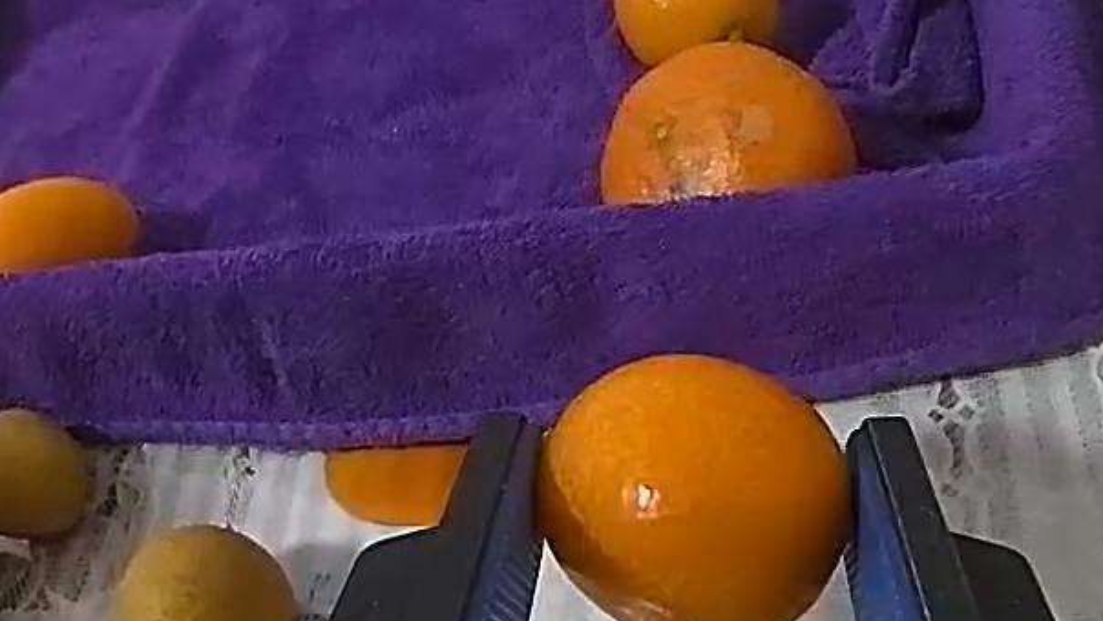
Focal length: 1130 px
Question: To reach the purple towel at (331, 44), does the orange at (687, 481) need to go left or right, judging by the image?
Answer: left

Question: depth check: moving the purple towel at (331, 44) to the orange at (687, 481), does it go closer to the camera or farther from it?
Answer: closer

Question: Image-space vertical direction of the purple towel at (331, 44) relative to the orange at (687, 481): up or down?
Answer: up

